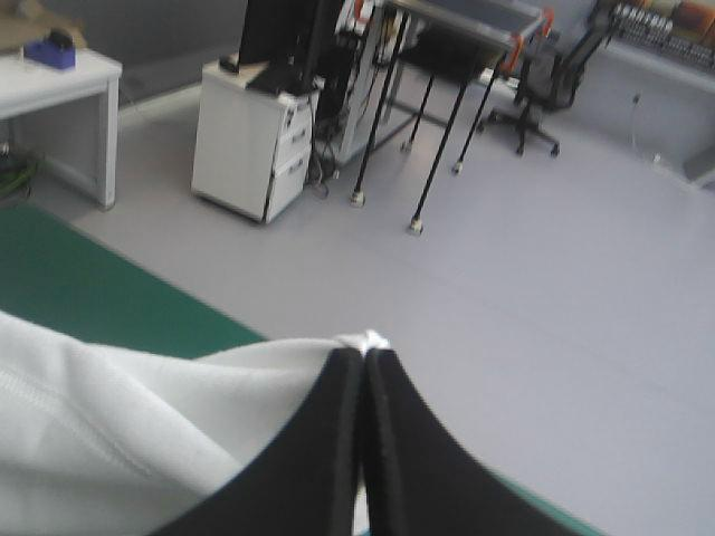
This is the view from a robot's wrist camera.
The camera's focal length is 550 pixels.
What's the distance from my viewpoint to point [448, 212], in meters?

2.309 meters

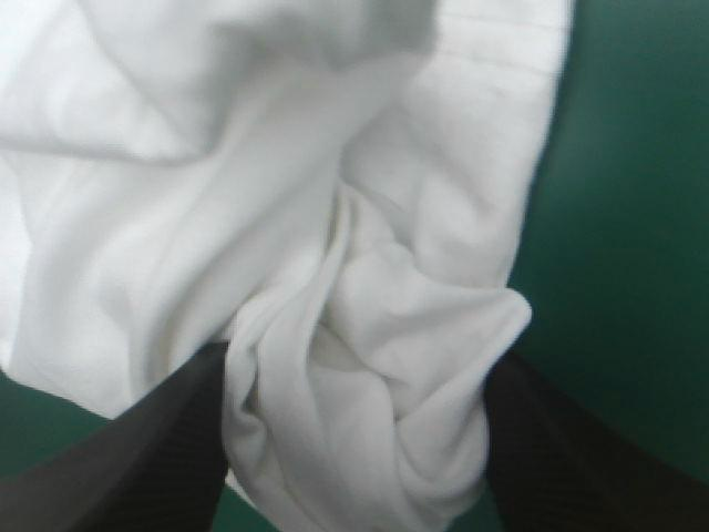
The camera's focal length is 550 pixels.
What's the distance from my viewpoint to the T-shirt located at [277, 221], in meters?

0.114 meters

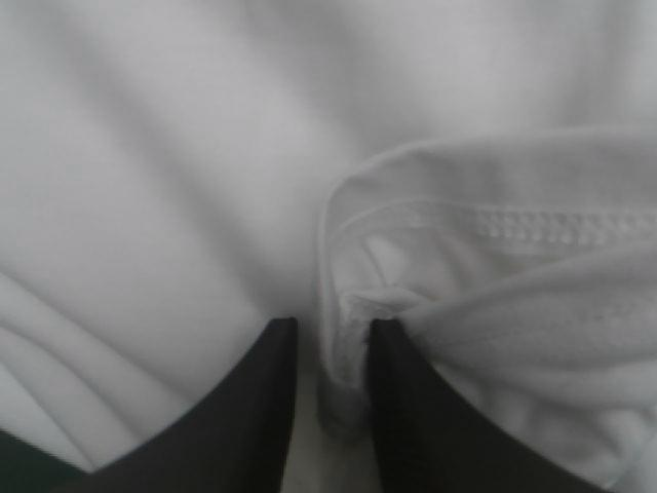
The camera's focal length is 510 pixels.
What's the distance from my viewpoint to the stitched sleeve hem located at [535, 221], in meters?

0.112 meters

